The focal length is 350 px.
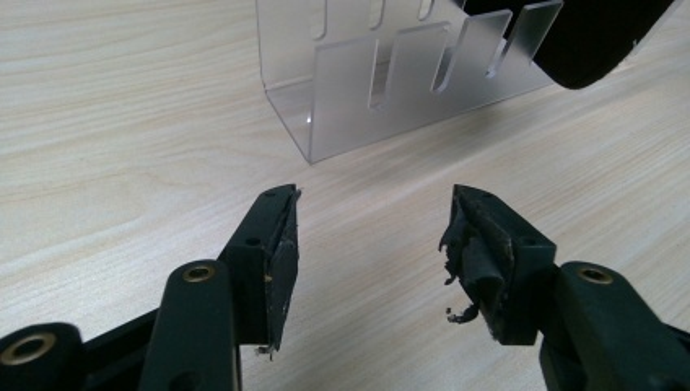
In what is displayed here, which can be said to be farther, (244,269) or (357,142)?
(357,142)

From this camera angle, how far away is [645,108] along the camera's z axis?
0.269m

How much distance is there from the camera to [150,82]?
0.219m

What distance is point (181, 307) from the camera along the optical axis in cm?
6.1

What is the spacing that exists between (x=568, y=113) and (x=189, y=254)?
0.264 m

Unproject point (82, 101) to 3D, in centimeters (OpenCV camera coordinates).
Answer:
(-15.2, -5.4, 20.3)

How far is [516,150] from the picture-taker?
223 millimetres

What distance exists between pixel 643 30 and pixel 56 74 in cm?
31.7

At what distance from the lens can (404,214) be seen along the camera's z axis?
0.184 metres

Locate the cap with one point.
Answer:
[586, 38]

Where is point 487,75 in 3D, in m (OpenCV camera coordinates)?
(0.087, -0.073, 0.215)

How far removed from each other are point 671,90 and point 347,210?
0.300 meters

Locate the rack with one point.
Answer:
[383,80]

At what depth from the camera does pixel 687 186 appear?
0.223 m

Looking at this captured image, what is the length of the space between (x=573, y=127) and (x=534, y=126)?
3.0 centimetres

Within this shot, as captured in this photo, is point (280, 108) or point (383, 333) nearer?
point (383, 333)

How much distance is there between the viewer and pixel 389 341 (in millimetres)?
146

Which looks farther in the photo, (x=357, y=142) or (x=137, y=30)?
(x=137, y=30)

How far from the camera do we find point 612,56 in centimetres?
17.3
